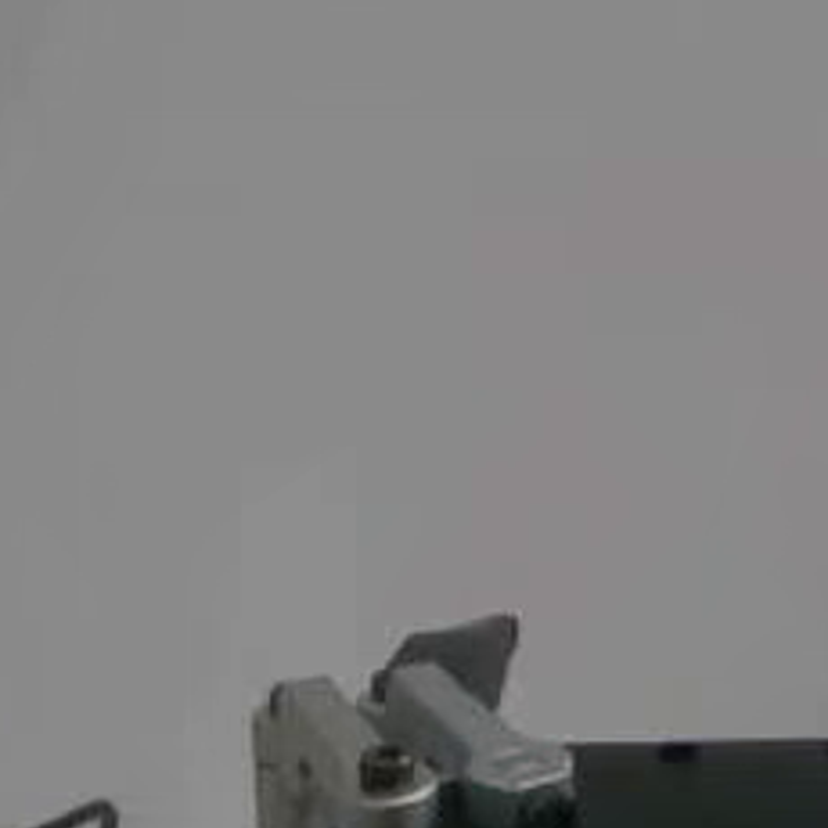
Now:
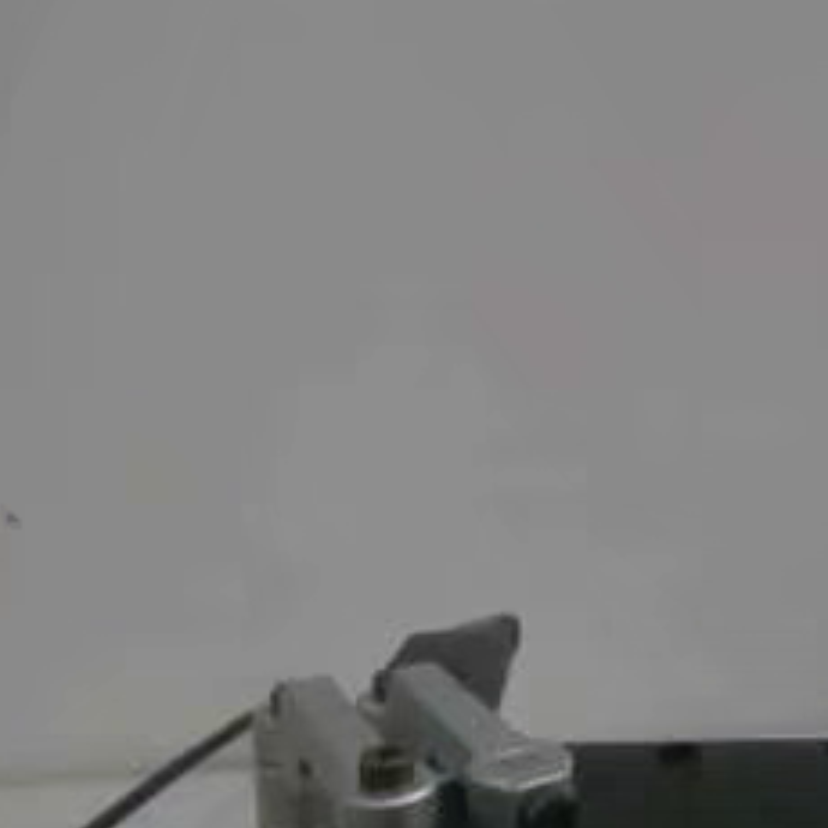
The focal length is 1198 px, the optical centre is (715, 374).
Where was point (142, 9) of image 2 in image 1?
[166, 67]
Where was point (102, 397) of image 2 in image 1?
[19, 440]
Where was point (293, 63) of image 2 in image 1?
[303, 150]
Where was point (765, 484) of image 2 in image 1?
[679, 658]
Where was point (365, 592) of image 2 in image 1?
[244, 697]
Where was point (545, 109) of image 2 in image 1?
[539, 246]
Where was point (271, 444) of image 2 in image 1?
[184, 523]
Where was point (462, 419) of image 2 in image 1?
[388, 534]
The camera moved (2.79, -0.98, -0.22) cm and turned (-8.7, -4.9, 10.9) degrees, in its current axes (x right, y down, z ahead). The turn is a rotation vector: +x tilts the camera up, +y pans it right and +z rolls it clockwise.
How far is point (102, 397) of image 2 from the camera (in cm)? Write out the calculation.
Match in image 1: (19, 440)
Lens distortion: small
Without the rotation = (19, 440) rotated by (8.7, 4.9, -10.9) degrees = (159, 375)
Parallax in x = 159 − 102 = 57 px
Pixels from centre = 159 − 715 = -556 px
Depth = (focal length × move right − pixels from centre × move ahead) / parallax = (1198 × 2.79 − (-556) × (-0.22)) / 57 = (3342.42 − 122.32) / 57 = 3220.1 / 57 = 56.5 cm
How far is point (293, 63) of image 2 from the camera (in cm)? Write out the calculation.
Match in image 1: (303, 150)
Lens distortion: small
Without the rotation = (303, 150) rotated by (8.7, 4.9, -10.9) degrees = (350, 39)
Parallax in x = 350 − 293 = 57 px
Pixels from centre = 350 − 715 = -365 px
Depth = (focal length × move right − pixels from centre × move ahead) / parallax = (1198 × 2.79 − (-365) × (-0.22)) / 57 = (3342.42 − 80.3) / 57 = 3262.12 / 57 = 57.2 cm
